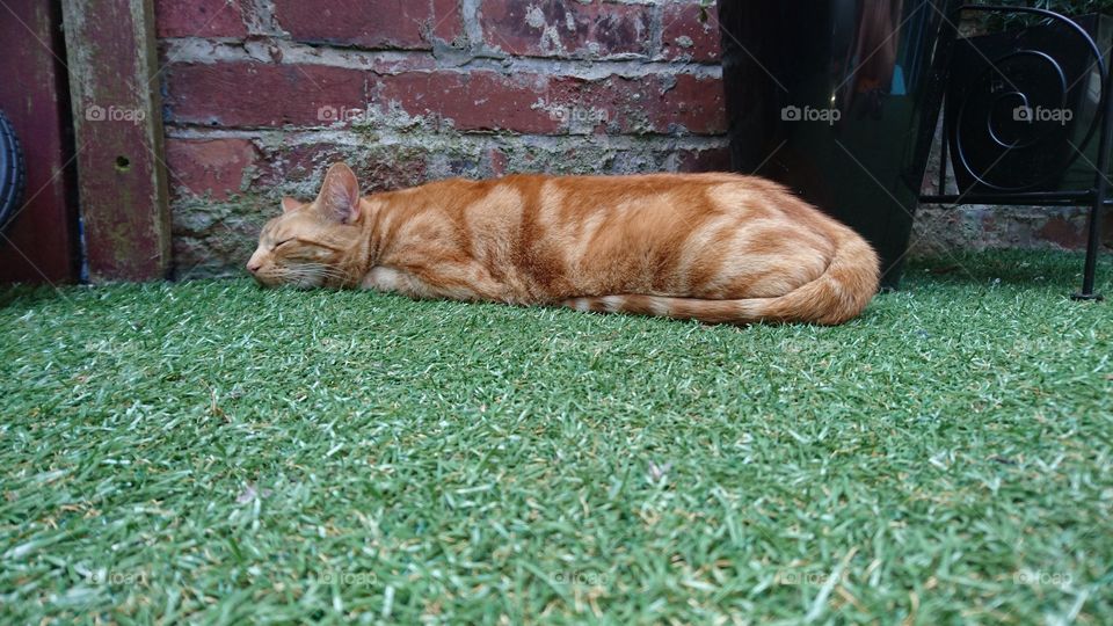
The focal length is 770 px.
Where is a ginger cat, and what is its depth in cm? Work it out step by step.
Position in the image: (581, 247)
Edges: (266, 233), (873, 261)
Apparent size = sqrt((873 - 266)^2 + (261 - 233)^2) = 608 px
Physical size ≈ 52.0 cm
Distance = focal length * physical size / apparent size = 770 * 52.0 / 608 = 65.9 cm
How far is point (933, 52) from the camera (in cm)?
64.9
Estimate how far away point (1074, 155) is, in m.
0.664
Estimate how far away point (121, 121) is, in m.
0.689
